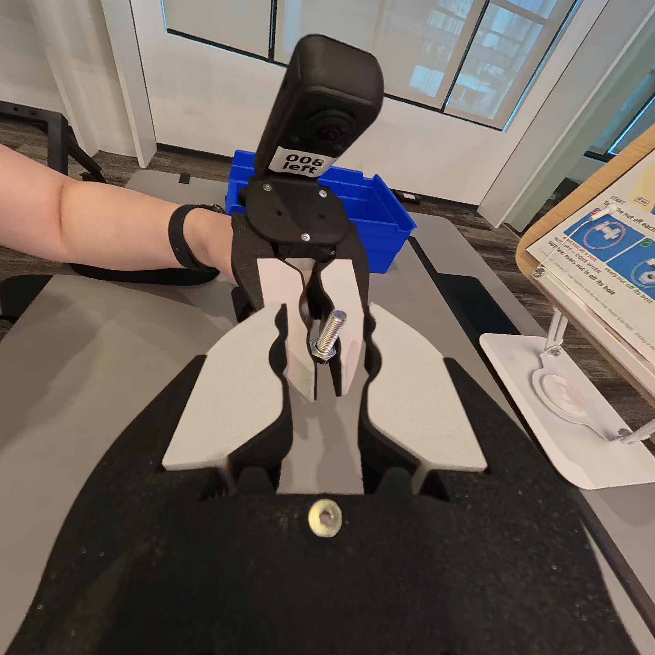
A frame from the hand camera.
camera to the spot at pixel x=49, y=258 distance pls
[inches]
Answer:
12.8 inches
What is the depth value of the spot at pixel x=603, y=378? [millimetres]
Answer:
1638 millimetres
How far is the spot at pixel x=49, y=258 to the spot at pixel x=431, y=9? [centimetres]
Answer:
309.4 centimetres
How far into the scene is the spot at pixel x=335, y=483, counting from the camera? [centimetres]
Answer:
25.5 centimetres
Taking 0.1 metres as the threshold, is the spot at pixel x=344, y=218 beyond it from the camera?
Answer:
Yep
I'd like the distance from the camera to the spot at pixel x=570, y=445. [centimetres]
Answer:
33.9 centimetres
